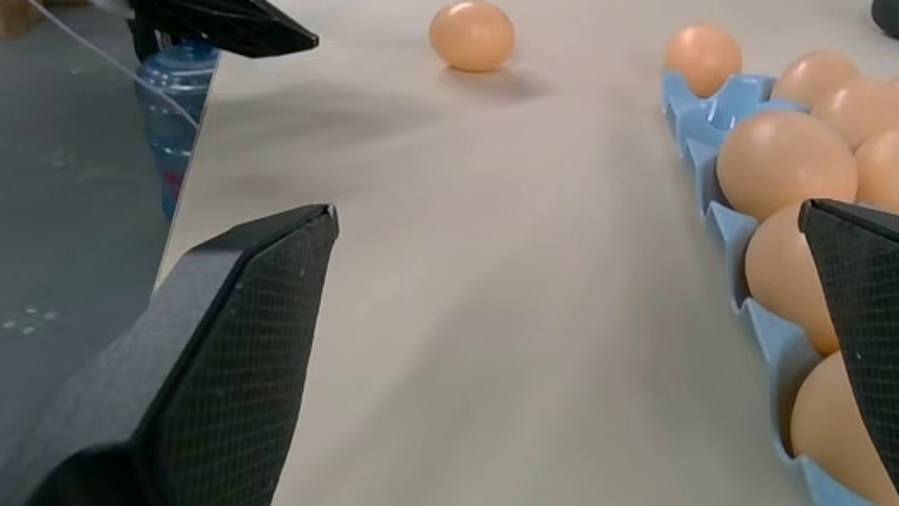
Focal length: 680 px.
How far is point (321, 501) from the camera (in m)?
0.156
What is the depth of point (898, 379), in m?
0.077
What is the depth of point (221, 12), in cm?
28.9
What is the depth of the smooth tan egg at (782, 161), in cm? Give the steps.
Real size ≈ 4.3 cm
Edges: (718, 176), (846, 147)
Size in pixels = √((846 − 718)² + (176 − 147)²) = 131 px
Depth = focal length × real size / size in pixels = 680 × 4.3 / 131 = 22.3 cm
